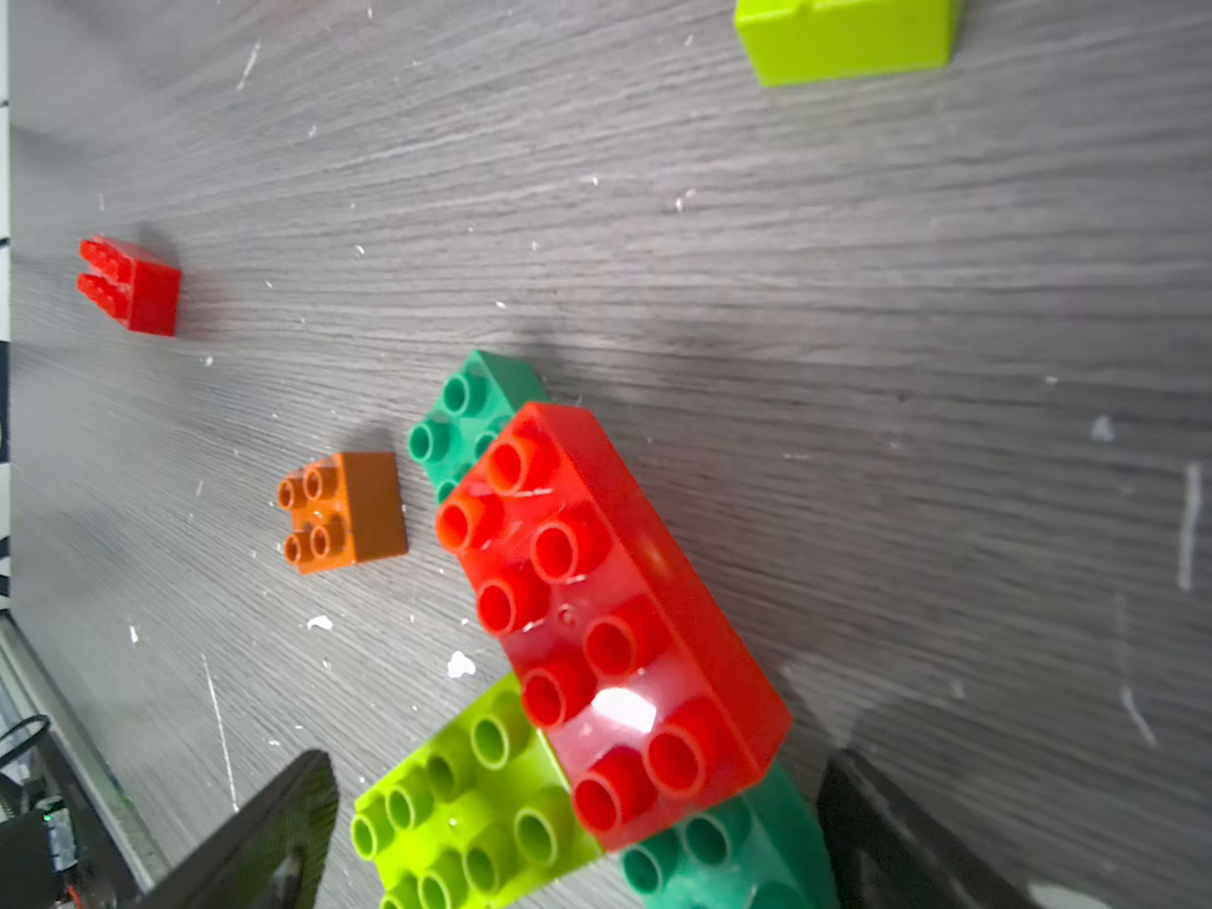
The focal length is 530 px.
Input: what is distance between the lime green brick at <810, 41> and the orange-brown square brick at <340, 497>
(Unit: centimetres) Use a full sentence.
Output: In the real scene, the lime green brick at <810, 41> and the orange-brown square brick at <340, 497> are separated by 15.2 cm, point to point.
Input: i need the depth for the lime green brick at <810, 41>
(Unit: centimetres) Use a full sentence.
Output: In this image, the depth of the lime green brick at <810, 41> is roughly 8.9 cm.
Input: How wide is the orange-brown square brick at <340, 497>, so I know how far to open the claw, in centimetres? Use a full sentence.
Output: The orange-brown square brick at <340, 497> measures 3.6 cm across.
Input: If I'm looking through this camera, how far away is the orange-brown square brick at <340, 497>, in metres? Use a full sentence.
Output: The estimated depth of the orange-brown square brick at <340, 497> from the camera is 0.159 m.
